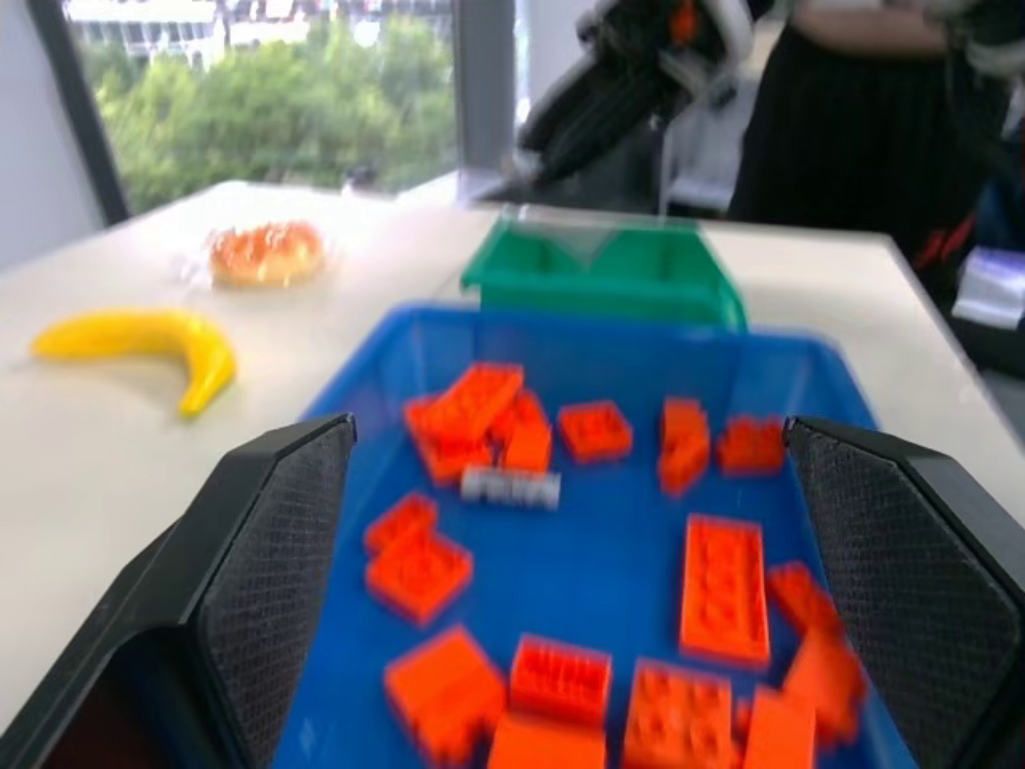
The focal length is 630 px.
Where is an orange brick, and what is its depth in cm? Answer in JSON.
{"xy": [724, 624], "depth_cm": 22.6}
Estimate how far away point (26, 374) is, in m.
0.42
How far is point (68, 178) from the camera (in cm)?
77.6
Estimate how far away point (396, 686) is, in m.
0.20
